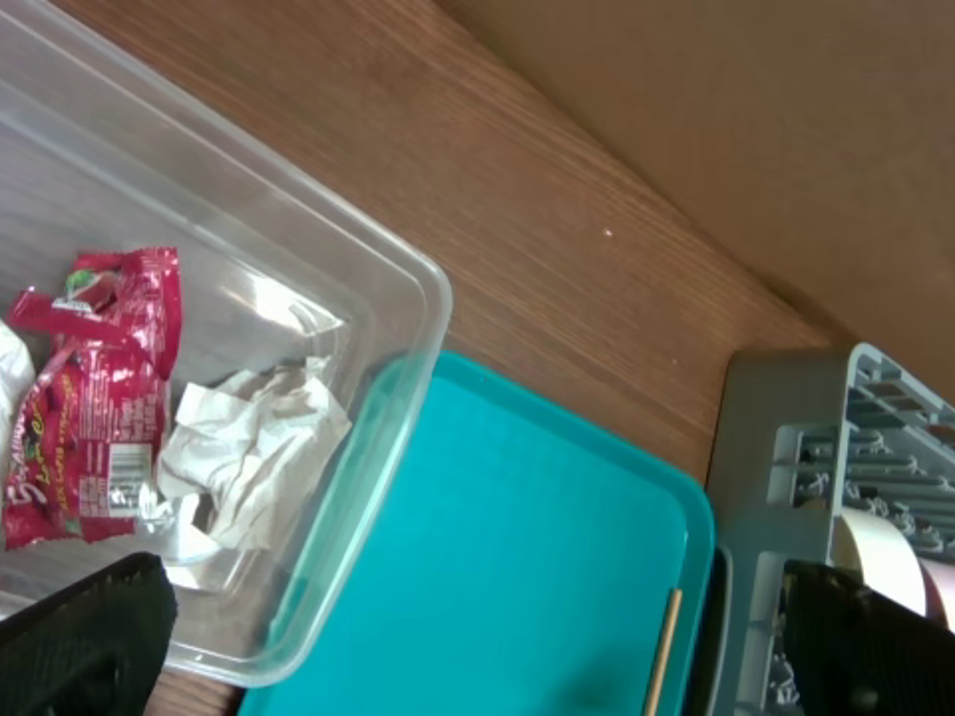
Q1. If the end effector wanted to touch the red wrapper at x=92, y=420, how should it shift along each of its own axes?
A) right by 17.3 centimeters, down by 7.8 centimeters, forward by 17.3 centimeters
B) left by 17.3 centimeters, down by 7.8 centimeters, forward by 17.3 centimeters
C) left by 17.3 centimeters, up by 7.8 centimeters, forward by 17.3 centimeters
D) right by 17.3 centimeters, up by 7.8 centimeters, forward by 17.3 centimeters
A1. B)

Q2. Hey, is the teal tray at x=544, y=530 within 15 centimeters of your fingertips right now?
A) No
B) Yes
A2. A)

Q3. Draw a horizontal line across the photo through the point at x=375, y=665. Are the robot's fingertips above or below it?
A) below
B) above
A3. B)

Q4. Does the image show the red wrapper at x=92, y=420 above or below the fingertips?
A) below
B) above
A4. B)

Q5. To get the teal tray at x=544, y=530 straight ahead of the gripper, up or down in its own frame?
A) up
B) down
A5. B)

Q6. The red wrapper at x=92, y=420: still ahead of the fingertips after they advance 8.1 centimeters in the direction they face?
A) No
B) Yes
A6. B)

